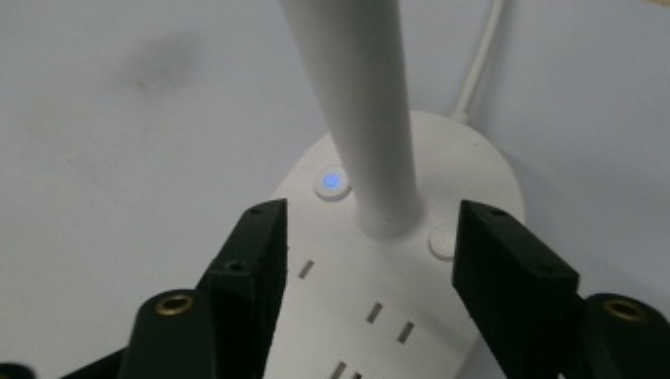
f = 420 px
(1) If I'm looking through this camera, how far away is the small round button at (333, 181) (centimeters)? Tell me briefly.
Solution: 17.5 centimeters or so.
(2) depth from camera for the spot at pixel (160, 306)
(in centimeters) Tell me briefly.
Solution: Roughly 6.6 centimeters.
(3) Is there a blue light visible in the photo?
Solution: Yes, there is.
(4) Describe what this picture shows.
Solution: A black two-fingered gripper is positioned over a white device with a rounded base, an upright post, round buttons and a cable.
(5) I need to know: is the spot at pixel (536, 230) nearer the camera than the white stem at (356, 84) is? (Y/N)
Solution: N
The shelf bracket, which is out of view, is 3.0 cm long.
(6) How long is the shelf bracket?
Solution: 3.0 cm
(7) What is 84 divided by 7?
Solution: 12
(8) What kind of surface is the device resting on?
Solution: It rests on a plain, pale surface with a faint dark smudge.
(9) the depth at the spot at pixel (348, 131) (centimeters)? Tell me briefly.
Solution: 10.5 centimeters from the camera.
